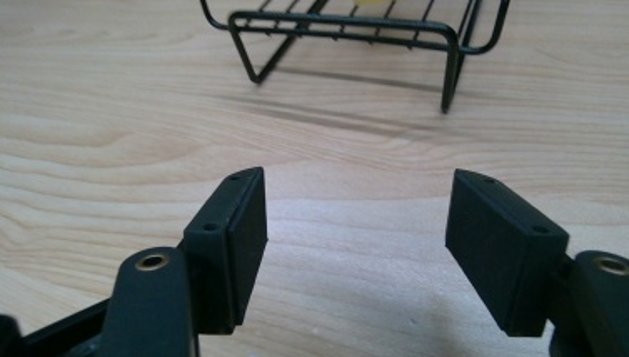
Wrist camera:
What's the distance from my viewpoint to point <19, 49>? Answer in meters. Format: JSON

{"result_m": 0.304}

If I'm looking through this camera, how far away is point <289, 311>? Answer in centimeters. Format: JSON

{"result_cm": 12.9}

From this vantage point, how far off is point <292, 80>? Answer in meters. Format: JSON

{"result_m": 0.209}

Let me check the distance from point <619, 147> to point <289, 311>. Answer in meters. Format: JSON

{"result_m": 0.149}

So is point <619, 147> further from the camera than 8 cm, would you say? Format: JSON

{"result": true}

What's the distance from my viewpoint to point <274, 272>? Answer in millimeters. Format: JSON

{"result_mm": 139}

